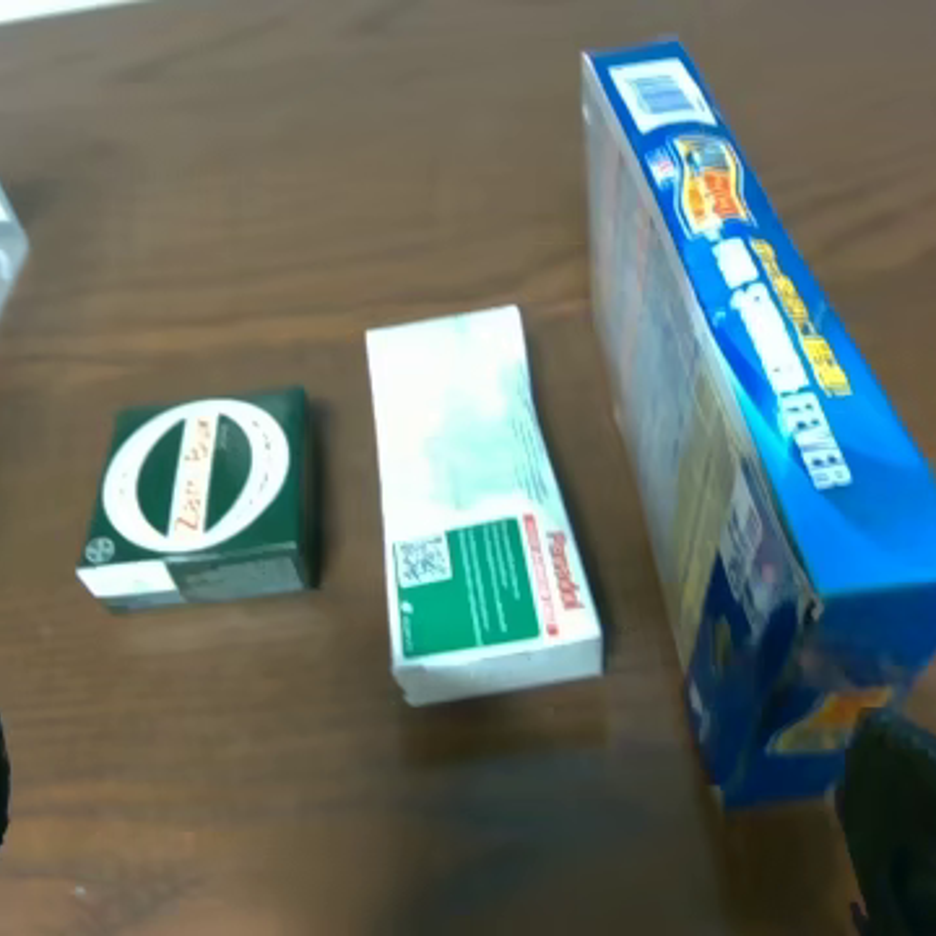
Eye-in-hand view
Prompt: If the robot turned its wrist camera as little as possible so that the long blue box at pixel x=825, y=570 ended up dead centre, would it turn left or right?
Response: right

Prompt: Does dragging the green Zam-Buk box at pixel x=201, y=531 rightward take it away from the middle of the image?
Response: no

